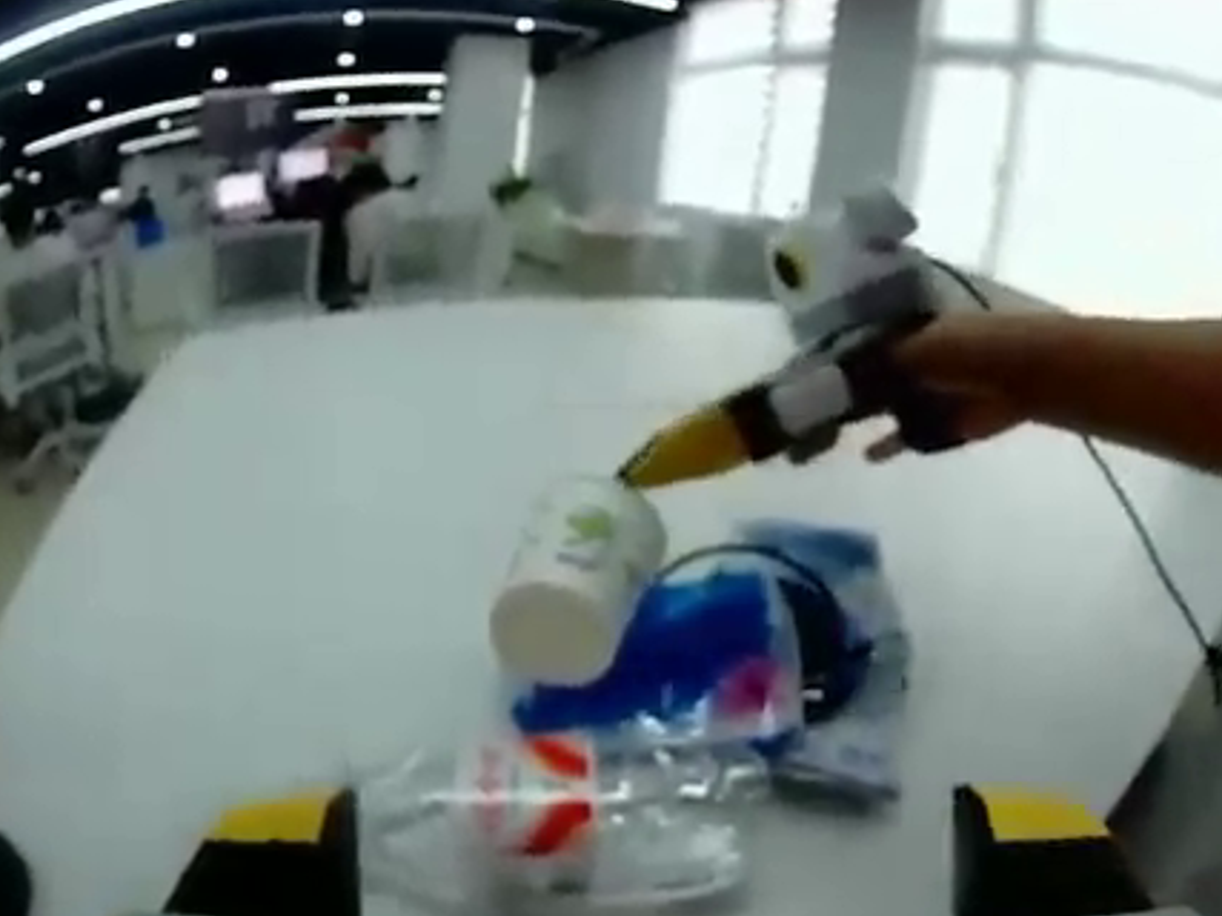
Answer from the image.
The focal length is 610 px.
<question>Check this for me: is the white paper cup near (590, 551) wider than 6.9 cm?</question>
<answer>No</answer>
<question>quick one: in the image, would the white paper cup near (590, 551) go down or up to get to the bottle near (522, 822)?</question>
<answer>Down</answer>
